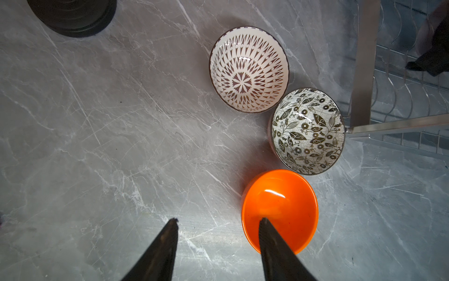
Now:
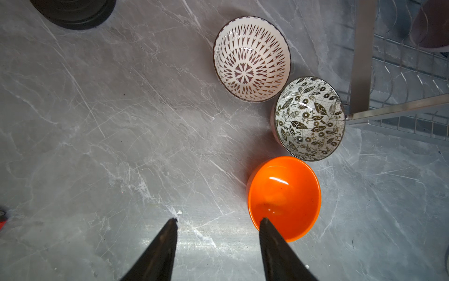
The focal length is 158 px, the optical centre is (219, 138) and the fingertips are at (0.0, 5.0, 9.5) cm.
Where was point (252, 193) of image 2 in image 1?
[247, 205]
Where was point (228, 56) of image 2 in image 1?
[226, 65]
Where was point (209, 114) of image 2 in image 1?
[206, 123]
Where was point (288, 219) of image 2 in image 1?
[284, 234]
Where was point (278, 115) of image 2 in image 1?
[276, 125]
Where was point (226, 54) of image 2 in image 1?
[224, 63]
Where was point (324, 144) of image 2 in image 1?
[323, 157]
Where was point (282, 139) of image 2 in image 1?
[280, 150]
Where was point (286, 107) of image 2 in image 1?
[284, 118]
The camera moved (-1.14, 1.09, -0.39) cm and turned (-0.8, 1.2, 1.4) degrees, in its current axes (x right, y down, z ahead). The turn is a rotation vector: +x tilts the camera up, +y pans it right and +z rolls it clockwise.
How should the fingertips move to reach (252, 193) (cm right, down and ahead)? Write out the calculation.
In image 1: (247, 205)
Lens distortion: small
Corrected for the turn = (247, 205) rotated by (0.8, -1.2, -1.4) degrees = (245, 202)
Shift in y = 202 - 193 = 9 px, too small to triangulate
Depth by eye ≈ 24.3 cm
Right of the camera ≈ 5.1 cm
Down from the camera ≈ 7.9 cm
From the fingertips = (right, down, depth) - fingertips = (5.1, 7.9, 24.3) - (0.0, 5.0, 9.5) = (5.1, 2.9, 14.8) cm
Would closing now pinch that exact spot? no
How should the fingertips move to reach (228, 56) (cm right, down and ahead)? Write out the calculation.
In image 1: (226, 65)
Lens distortion: small
Corrected for the turn = (226, 65) rotated by (0.8, -1.2, -1.4) degrees = (221, 62)
Shift in x = 221 - 228 = -7 px, too small to triangulate
Depth by eye ≈ 25.0 cm
Right of the camera ≈ 1.5 cm
Down from the camera ≈ -12.1 cm
From the fingertips = (right, down, depth) - fingertips = (1.5, -12.1, 25.0) - (0.0, 5.0, 9.5) = (1.5, -17.1, 15.5) cm
Would closing now pinch that exact spot? no
